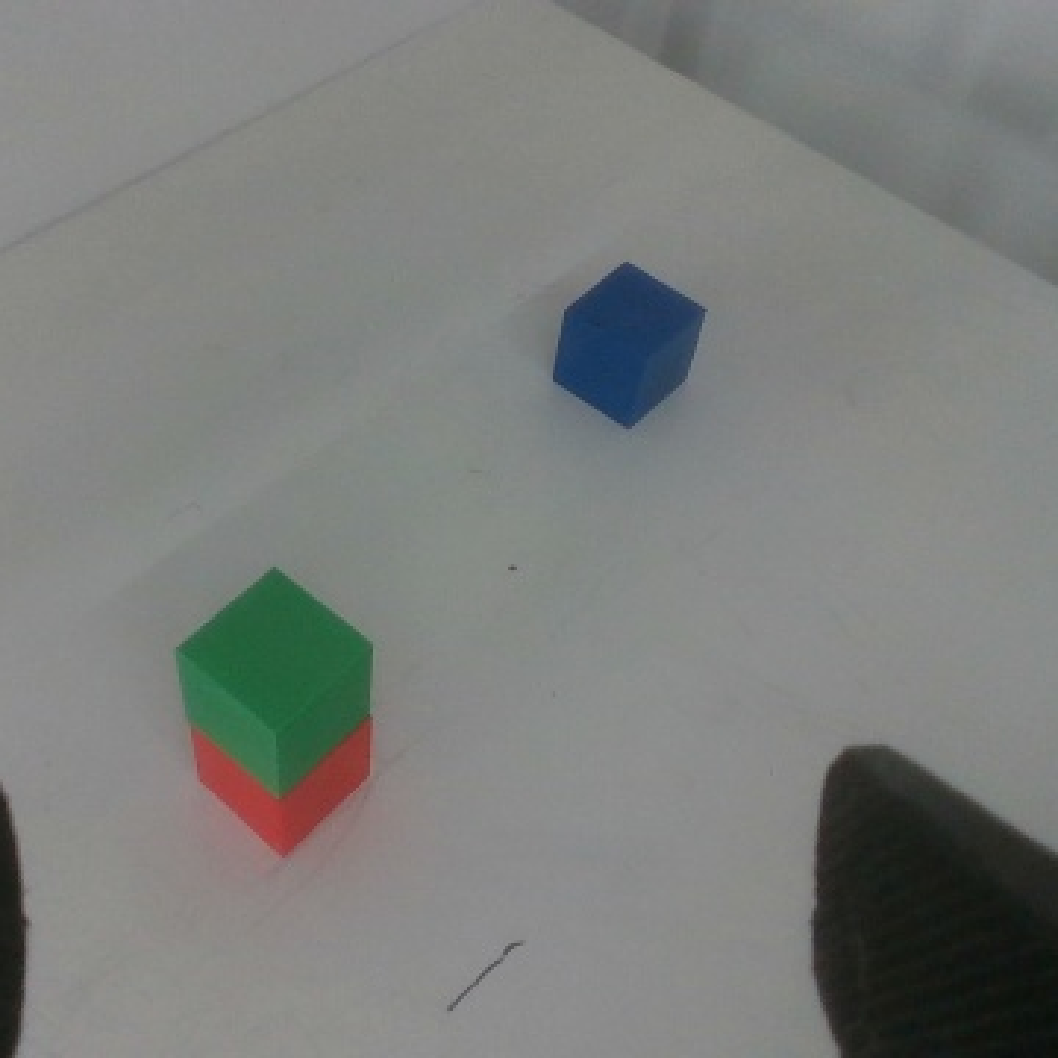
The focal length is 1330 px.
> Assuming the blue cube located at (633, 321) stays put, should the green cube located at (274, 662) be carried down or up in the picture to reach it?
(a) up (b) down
(a) up
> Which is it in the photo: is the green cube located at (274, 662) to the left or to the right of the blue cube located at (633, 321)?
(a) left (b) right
(a) left
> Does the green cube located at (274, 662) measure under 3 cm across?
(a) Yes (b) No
(b) No
